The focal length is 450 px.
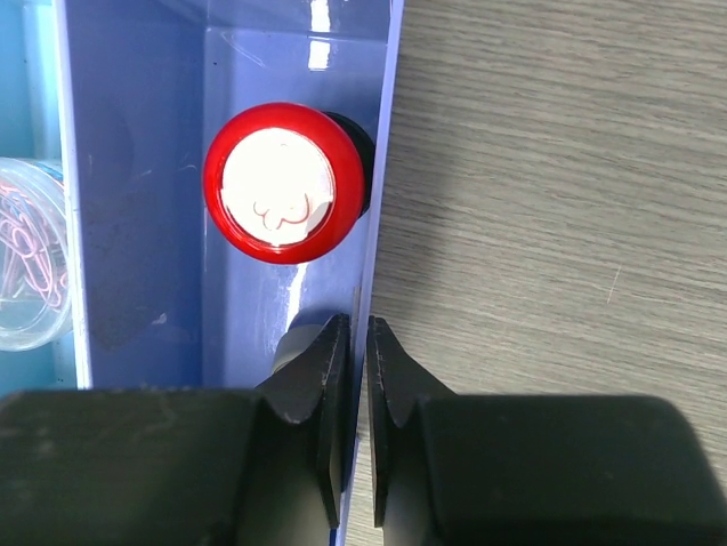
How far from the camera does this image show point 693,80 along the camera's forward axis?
0.475 feet

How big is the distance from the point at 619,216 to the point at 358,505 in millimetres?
166

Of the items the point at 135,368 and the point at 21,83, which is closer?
the point at 135,368

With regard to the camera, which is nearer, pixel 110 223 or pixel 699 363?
pixel 110 223

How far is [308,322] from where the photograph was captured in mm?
182

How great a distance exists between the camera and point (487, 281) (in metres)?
0.172

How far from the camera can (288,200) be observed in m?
0.094

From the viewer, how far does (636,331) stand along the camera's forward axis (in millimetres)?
169

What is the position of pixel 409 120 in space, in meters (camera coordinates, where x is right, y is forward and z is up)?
(0.016, 0.160, 0.055)

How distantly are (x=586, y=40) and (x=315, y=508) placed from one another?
0.522 ft

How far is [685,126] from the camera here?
14.9 cm

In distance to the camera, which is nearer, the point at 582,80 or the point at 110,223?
the point at 110,223

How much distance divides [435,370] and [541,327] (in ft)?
0.149

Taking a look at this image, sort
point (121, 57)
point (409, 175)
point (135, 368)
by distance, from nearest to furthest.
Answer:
point (121, 57) < point (135, 368) < point (409, 175)

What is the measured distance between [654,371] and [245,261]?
16.6 cm

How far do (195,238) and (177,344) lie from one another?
4.1 cm

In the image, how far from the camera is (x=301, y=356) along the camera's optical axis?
0.104 m

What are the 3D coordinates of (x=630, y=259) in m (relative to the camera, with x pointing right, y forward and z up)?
(0.098, 0.162, 0.005)

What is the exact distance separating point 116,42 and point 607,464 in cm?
13.8

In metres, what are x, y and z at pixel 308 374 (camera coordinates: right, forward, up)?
(-0.011, 0.094, -0.021)

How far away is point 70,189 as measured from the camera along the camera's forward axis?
0.359ft

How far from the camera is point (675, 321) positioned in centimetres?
16.6

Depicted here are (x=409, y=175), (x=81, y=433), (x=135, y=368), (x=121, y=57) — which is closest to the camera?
(x=81, y=433)
